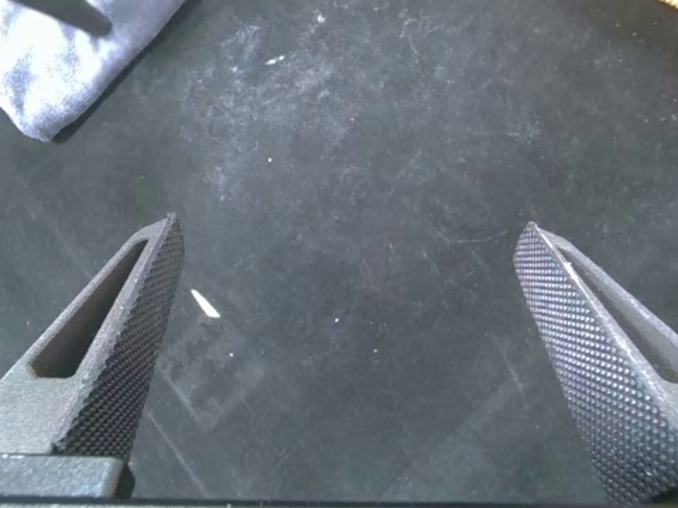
### Compute the depth of the spot at pixel x=294, y=412 in camera coordinates. (Unit: cm) Number only.
22.7

### How much is the distance from the spot at pixel x=562, y=450 to the spot at pixel x=661, y=486? (Unit: cm) Number only.
13.3

### Can you see whether the spot at pixel x=661, y=486 or the spot at pixel x=584, y=230 is farther from the camera?
spot at pixel x=584, y=230

### Find the distance between the spot at pixel x=372, y=335 and the camera. (Unit: cm) Number only.
22.6

### What depth does the camera see the spot at pixel x=367, y=273 at? (Unit: cm) Number only.
23.2

### The spot at pixel x=562, y=450 — depth? (Unit: cm) Number only.
19.7

